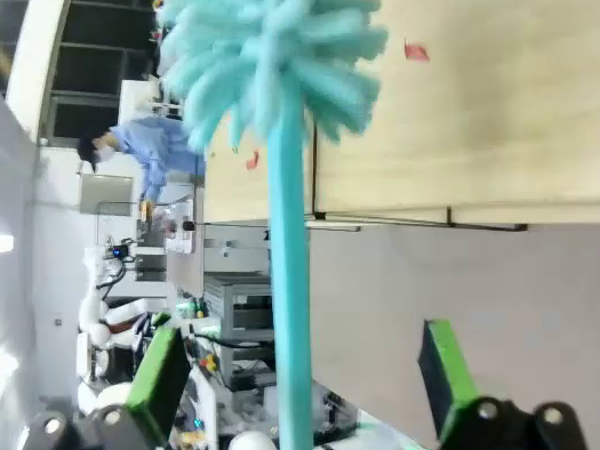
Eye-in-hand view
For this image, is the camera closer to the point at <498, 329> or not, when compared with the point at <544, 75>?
no
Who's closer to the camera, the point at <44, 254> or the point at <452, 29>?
the point at <452, 29>
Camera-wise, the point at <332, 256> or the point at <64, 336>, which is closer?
the point at <332, 256>
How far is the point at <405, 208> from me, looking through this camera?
approximately 0.269 metres
